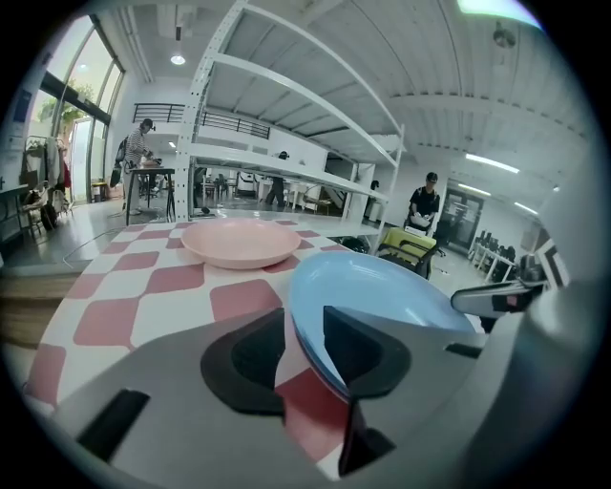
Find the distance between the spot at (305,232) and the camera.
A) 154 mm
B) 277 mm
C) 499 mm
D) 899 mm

C) 499 mm

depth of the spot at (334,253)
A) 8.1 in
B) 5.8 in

A) 8.1 in

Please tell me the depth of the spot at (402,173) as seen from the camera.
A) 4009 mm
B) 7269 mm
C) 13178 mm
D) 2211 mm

A) 4009 mm

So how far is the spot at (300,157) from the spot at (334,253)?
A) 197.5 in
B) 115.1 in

A) 197.5 in

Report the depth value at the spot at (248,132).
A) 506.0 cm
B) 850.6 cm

A) 506.0 cm

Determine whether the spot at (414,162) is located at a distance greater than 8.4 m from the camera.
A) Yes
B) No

B) No

